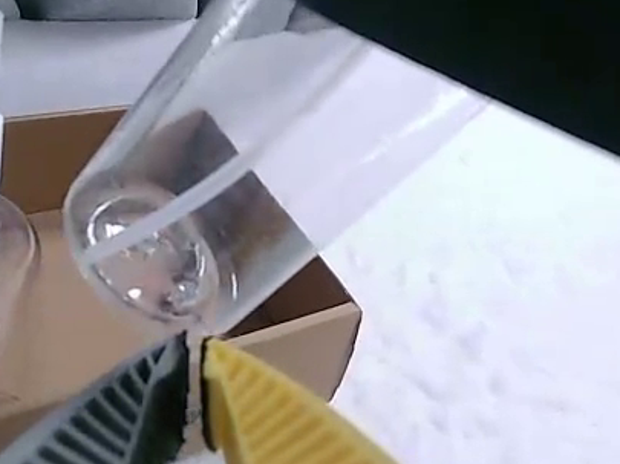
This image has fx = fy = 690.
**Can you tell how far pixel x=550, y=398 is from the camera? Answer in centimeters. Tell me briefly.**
27.3 cm.

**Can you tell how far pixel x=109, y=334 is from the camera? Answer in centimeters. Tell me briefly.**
25.6 cm.

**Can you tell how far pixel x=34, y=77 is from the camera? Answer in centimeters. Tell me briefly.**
38.2 cm.

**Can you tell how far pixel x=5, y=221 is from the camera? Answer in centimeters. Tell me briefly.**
17.5 cm.

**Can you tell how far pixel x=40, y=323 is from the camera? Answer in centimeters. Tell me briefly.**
25.3 cm.

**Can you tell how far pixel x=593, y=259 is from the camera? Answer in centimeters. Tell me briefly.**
34.0 cm.

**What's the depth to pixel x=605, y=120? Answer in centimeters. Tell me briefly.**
Somewhere near 6.9 cm.

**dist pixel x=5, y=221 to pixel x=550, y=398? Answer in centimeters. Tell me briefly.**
They're about 20.7 cm apart.

